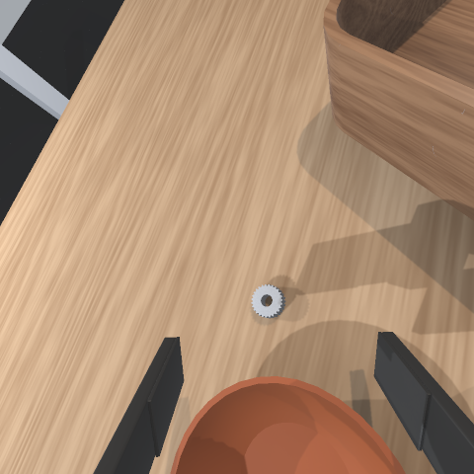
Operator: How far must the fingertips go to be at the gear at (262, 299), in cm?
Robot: 5.3 cm
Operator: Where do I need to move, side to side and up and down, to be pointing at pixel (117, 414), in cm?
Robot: left 10.9 cm and down 8.5 cm
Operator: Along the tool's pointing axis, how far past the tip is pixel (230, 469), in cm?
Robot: 0.7 cm
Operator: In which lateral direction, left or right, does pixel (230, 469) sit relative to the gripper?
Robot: left
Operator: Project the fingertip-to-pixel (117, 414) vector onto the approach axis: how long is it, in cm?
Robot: 4.8 cm
